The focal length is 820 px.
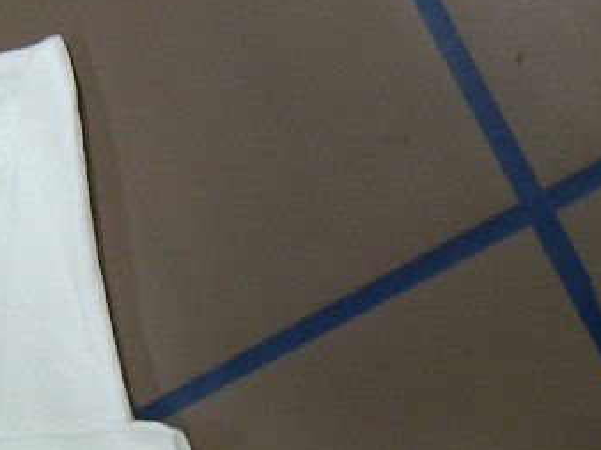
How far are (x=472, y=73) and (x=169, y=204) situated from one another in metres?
0.15

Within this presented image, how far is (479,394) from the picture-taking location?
1.005 ft

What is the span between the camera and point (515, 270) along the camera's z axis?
0.31 meters

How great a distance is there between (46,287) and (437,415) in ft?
0.64

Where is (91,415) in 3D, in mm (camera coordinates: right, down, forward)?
(-93, 85, 370)

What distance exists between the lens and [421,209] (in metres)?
0.33

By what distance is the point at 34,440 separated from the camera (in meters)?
0.38

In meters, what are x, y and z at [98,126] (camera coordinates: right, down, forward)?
(-0.096, -0.046, 0.403)

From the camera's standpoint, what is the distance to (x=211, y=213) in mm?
369

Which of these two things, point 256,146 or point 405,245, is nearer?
point 405,245

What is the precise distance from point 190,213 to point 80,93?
8.9 cm

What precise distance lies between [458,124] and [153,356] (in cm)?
16.8

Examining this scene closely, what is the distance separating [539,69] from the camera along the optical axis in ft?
1.04

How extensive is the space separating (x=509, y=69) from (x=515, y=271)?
0.264 feet

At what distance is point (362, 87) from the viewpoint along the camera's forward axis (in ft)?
1.14

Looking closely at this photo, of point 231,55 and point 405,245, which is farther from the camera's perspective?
point 231,55

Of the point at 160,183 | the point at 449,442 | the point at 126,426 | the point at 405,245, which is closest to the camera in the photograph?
the point at 449,442

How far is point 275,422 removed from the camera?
1.114 feet

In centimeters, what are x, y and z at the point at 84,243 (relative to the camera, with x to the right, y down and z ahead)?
(-9.9, 0.9, 38.7)

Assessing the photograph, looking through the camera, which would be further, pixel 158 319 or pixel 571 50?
pixel 158 319

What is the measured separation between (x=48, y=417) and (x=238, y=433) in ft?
0.31

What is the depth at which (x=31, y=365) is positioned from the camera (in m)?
0.39

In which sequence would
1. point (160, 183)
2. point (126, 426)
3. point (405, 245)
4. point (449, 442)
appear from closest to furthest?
1. point (449, 442)
2. point (405, 245)
3. point (126, 426)
4. point (160, 183)
